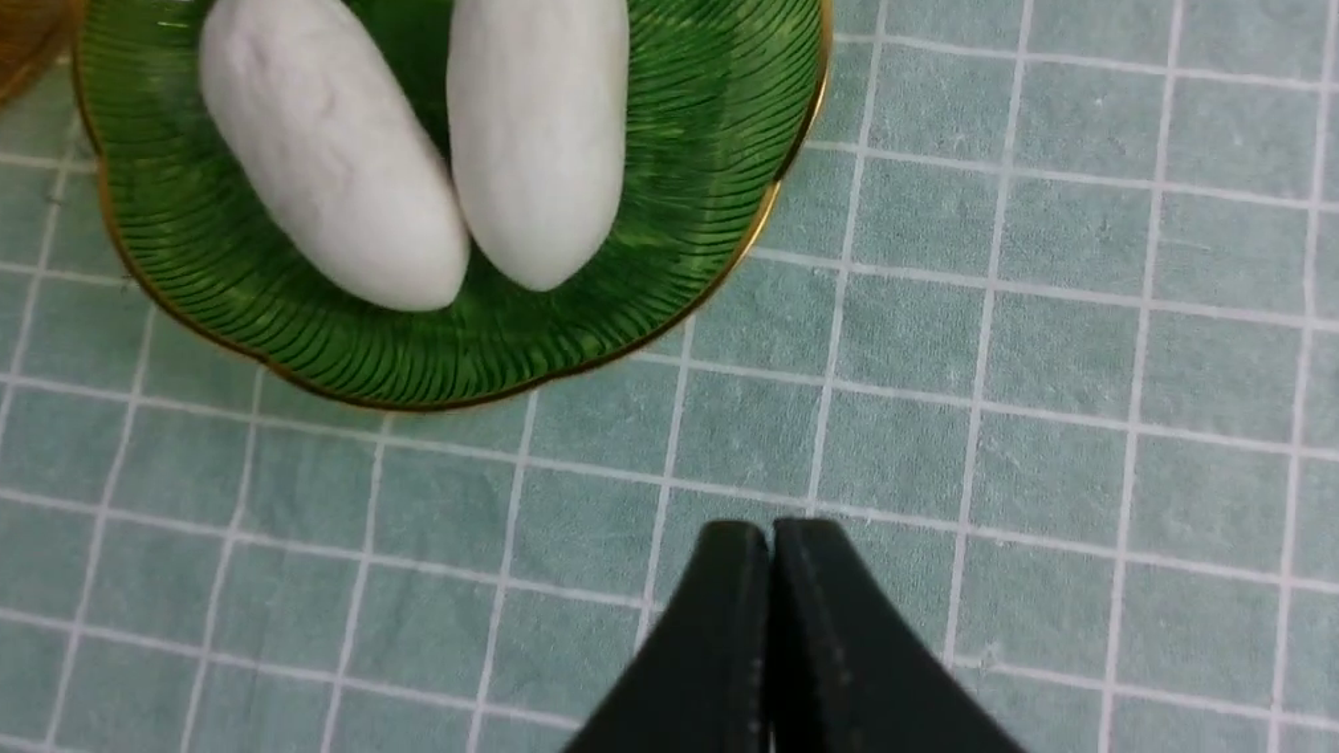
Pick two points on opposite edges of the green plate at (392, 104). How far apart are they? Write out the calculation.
Real size ≈ 24.6 cm
Endpoints: (81, 104), (818, 104)
Size in pixels = 818 − 81 = 737 px
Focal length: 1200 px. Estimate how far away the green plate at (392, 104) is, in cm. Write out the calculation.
Distance from the camera = focal length × real size / size in pixels = 1200 × 24.6 / 737 = 40.1 cm
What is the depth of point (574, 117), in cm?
37.3
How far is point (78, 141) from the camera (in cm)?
44.2
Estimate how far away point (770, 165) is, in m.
0.38
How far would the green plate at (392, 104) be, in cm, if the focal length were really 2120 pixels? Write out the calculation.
Distance from the camera = focal length × real size / size in pixels = 2120 × 24.6 / 737 = 70.8 cm
